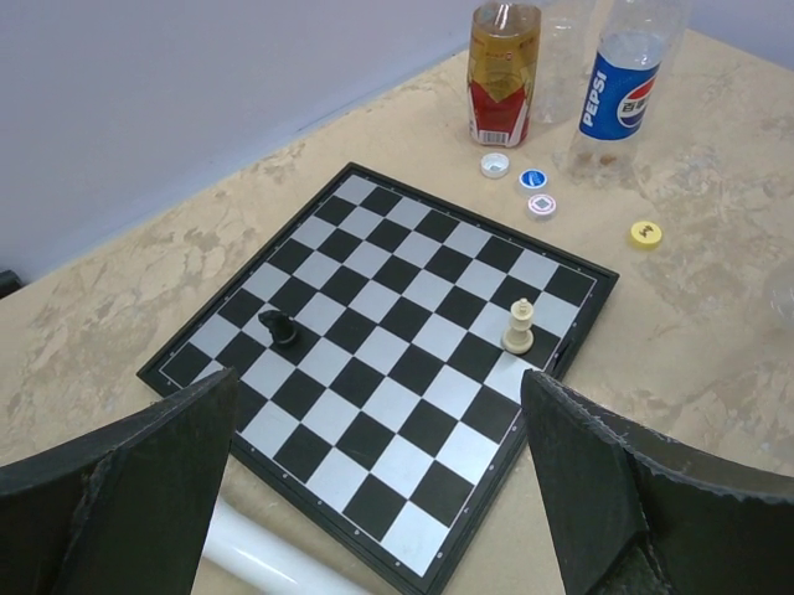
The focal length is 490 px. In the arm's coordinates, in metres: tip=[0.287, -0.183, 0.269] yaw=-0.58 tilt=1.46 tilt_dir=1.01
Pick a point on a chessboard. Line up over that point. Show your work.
Chessboard: pixel (385, 372)
Going straight down, the gripper lands at: (433, 526)
Error right in the picture ≈ -0.036 m
Error up in the picture ≈ 0.120 m
Picture right, in the arm's axes = (cos(yaw), sin(yaw)) = (cos(-0.58), sin(-0.58)) = (0.836, -0.548)
Picture up, in the arm's axes = (-sin(yaw), cos(yaw)) = (0.548, 0.836)
Move = error right · picture right + error up · picture up = -0.036 · (0.836, -0.548) + 0.120 · (0.548, 0.836) = (0.036, 0.120) m
Goal = tip + move = (0.287, -0.183) + (0.036, 0.120) = (0.323, -0.063) m
Distance to move = √(0.036² + 0.120²) = 0.125 m
Lined up already (within 0.02 m)? 0.125 ≥ 0.02, so no
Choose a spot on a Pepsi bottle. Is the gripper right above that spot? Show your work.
Pepsi bottle: pixel (615, 87)
Going straight down, the gripper lands at: (433, 526)
Error right in the picture ≈ 0.182 m
Error up in the picture ≈ 0.334 m
Picture right, in the arm's axes = (cos(yaw), sin(yaw)) = (cos(-0.58), sin(-0.58)) = (0.836, -0.548)
Picture up, in the arm's axes = (-sin(yaw), cos(yaw)) = (0.548, 0.836)
Move = error right · picture right + error up · picture up = 0.182 · (0.836, -0.548) + 0.334 · (0.548, 0.836) = (0.335, 0.179) m
Goal = tip + move = (0.287, -0.183) + (0.335, 0.179) = (0.622, -0.004) m
Distance to move = √(0.335² + 0.179²) = 0.380 m
Lined up (within 0.02 m)? 0.380 ≥ 0.02, so no
